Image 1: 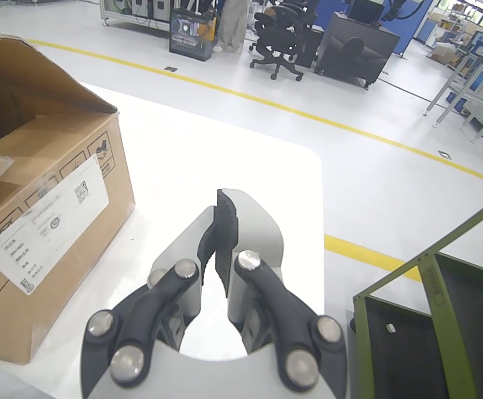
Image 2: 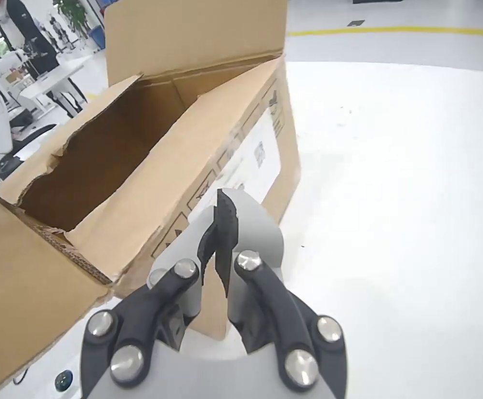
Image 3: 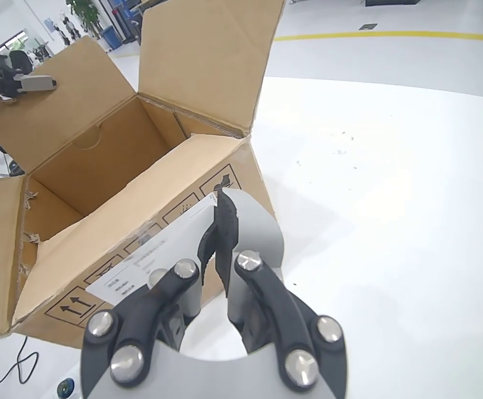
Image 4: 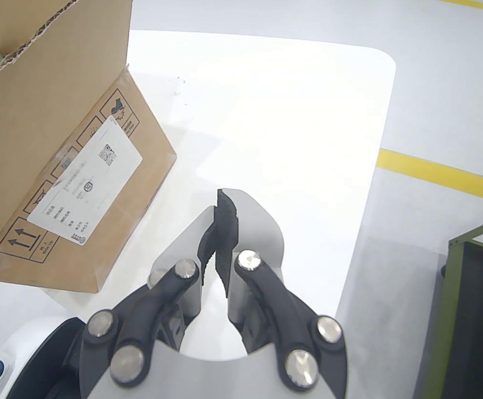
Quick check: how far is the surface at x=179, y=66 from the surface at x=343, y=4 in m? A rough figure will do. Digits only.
1.7

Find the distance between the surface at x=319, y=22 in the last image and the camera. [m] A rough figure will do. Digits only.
1.5

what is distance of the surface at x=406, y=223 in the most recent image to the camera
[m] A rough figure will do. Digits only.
0.9

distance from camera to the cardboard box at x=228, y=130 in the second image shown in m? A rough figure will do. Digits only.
0.2

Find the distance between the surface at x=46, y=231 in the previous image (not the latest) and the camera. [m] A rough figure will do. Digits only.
0.3

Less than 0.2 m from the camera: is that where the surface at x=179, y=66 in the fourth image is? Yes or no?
No

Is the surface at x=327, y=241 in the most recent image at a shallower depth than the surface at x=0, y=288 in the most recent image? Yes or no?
Yes

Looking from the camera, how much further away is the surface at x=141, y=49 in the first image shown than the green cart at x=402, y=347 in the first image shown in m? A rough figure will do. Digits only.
1.8

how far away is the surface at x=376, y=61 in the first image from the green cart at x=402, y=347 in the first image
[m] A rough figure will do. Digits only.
3.2

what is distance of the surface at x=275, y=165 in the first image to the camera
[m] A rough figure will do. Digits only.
0.5

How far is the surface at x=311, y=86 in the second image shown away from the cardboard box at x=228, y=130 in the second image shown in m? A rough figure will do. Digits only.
0.4

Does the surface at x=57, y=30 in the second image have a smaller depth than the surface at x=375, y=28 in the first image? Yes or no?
No

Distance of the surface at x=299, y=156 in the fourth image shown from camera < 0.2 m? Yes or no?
No

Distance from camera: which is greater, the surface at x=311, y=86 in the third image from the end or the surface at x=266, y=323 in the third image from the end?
surface at x=311, y=86 in the third image from the end

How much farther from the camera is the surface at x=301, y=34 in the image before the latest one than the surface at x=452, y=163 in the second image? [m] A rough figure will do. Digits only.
2.1

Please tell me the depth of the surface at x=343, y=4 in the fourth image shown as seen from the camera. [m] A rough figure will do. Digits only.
1.6

